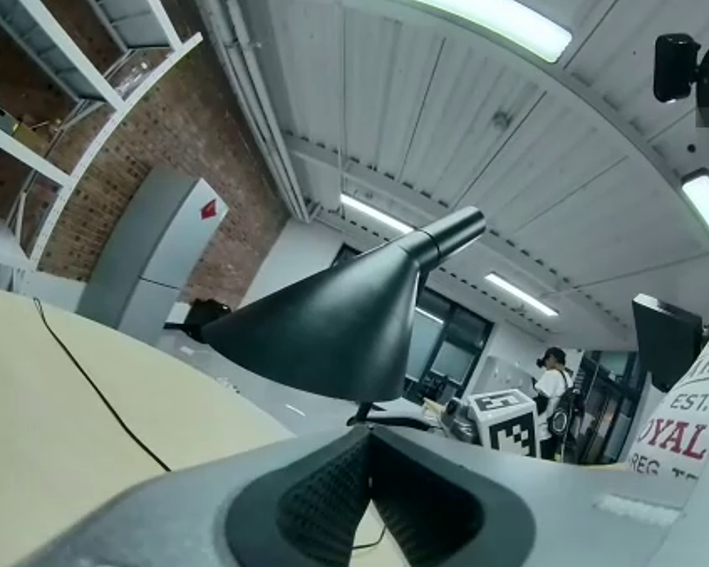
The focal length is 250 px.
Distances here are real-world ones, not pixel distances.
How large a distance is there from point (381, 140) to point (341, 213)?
2145 mm

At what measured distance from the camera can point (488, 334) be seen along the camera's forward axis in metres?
4.37

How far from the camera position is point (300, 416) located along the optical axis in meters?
2.46

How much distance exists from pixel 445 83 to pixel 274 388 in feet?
11.42

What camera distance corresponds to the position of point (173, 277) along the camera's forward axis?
180.0cm

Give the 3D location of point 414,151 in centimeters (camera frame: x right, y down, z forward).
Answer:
(58.5, -131.1, 233.7)

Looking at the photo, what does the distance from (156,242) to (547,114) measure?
2803 mm

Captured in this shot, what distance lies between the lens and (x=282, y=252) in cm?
457.6

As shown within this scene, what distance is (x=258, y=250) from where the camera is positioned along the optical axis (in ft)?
13.68

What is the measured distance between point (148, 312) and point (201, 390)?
1638mm

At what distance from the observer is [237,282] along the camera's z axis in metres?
3.96

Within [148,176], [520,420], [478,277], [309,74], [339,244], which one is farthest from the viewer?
[339,244]

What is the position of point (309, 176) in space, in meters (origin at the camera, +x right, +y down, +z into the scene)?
(-0.705, -1.665, 3.800)

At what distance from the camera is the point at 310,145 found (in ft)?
9.91

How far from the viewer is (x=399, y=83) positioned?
171.1 centimetres

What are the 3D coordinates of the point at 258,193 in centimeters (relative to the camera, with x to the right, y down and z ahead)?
(-135.5, -128.8, 342.3)

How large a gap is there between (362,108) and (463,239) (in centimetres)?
247.2

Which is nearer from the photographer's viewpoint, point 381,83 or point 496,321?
point 381,83

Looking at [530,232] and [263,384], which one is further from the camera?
[263,384]

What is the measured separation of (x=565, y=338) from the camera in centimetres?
369.3

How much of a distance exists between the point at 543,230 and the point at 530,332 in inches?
112.80

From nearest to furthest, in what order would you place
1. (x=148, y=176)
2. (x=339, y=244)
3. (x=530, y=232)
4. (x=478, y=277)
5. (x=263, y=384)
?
(x=148, y=176) → (x=530, y=232) → (x=263, y=384) → (x=478, y=277) → (x=339, y=244)

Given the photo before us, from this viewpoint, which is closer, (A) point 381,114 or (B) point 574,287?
(A) point 381,114
